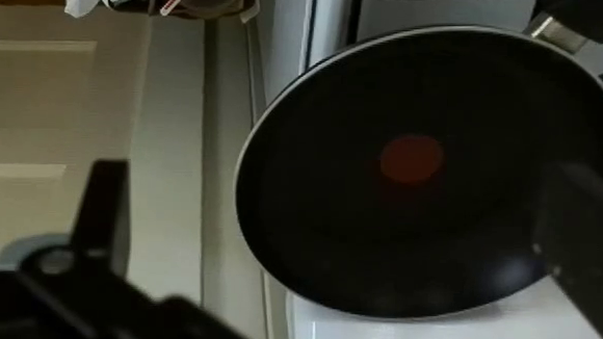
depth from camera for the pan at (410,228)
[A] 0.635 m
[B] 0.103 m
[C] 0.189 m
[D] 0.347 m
A
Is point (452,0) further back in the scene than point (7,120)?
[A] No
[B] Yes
A
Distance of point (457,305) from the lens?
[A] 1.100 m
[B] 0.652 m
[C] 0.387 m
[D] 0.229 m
B
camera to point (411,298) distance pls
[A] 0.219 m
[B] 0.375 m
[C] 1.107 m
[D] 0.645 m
D
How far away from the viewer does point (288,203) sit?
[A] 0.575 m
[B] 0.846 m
A
